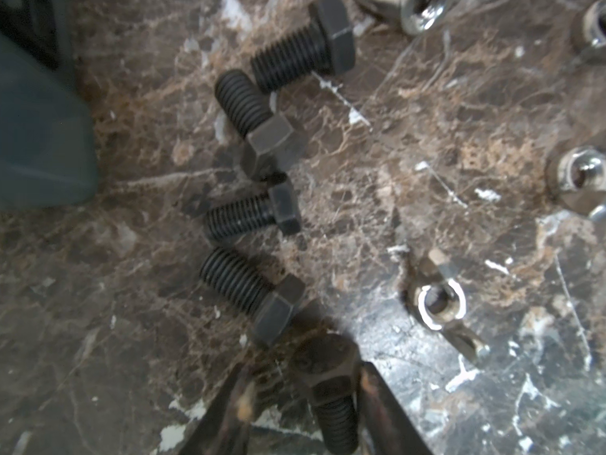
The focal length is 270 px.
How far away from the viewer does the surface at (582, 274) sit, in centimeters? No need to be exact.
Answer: About 11 cm
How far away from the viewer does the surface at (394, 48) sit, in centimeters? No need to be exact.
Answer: About 10 cm
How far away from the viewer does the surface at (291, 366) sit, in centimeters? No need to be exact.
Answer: About 9 cm
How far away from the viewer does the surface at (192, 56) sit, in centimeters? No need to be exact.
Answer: About 10 cm
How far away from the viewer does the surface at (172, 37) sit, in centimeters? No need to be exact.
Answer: About 10 cm
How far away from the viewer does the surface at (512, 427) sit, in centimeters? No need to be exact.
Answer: About 11 cm
